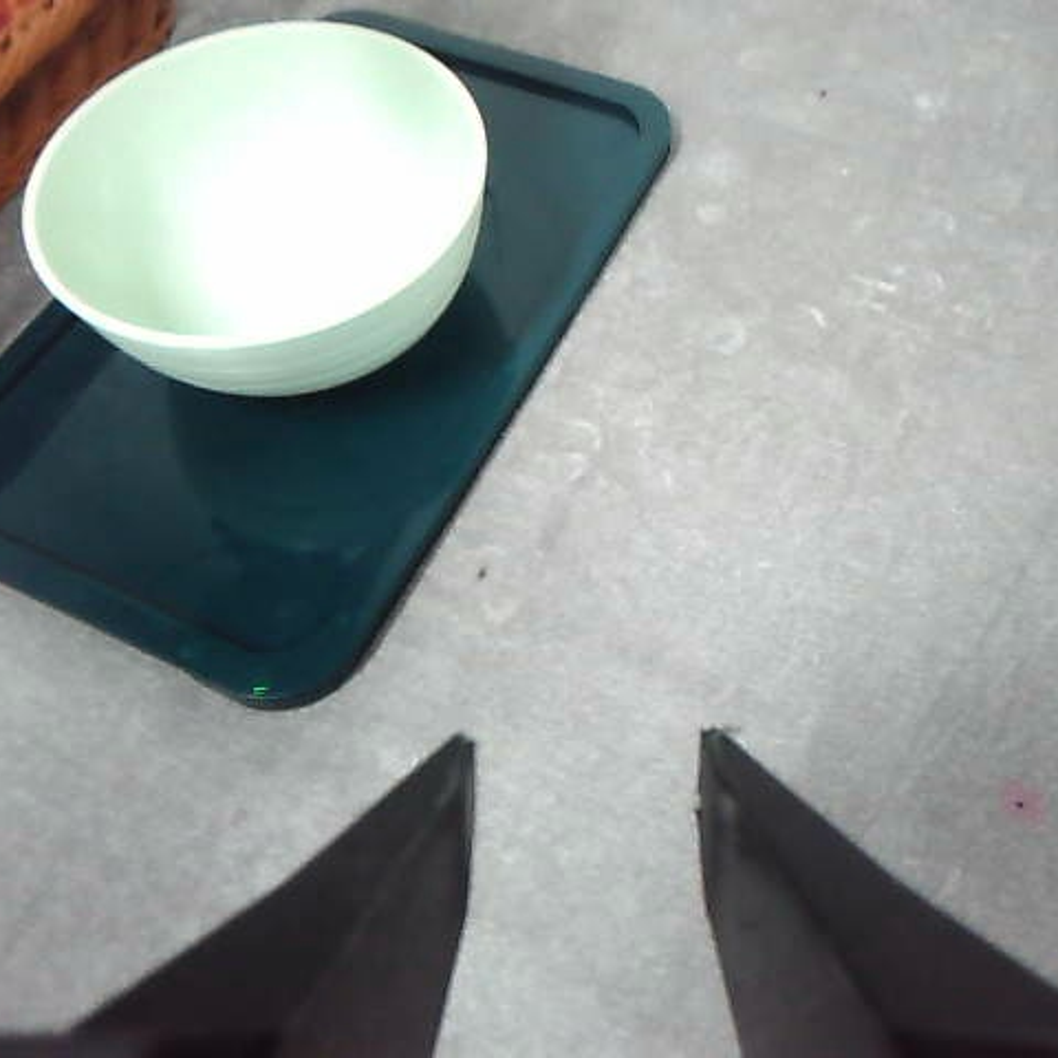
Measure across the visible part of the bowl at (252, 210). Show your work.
True size ≈ 12.9 cm
Opposite edges: (23, 208), (479, 208)
Size in pixels = 479 − 23 = 456 px
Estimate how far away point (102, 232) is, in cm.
30.6
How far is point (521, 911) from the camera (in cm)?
25.0
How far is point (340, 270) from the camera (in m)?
0.339
